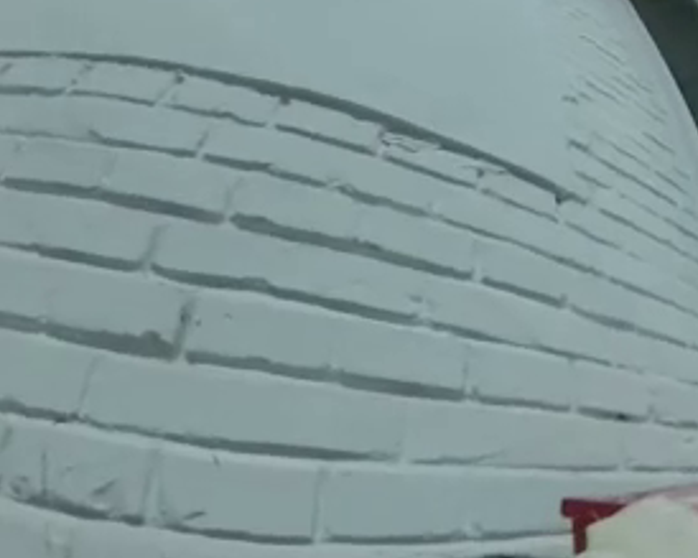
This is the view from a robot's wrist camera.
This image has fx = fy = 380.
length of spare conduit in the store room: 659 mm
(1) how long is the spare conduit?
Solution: 659 mm
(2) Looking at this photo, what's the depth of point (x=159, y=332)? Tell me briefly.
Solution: I'd estimate 30.6 cm.
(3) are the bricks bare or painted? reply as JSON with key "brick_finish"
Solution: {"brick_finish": "painted"}
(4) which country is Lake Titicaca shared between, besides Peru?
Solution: Lake Titicaca is shared between Peru and Bolivia.
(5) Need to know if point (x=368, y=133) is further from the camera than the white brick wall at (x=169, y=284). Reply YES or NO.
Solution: YES
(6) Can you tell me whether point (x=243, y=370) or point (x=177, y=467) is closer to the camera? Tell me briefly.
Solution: The nearer one is point (x=177, y=467).
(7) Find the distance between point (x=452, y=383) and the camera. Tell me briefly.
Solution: Close to 32.2 cm.
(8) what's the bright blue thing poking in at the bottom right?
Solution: It's red, not blue.
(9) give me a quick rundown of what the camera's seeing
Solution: Mostly a pale wall of brickwork with dark shadowed gaps between the rows, curving across the view. Above it is a smooth, plain pale area. A red piece and a rounded off-white shape stick in at the bottom right corner.
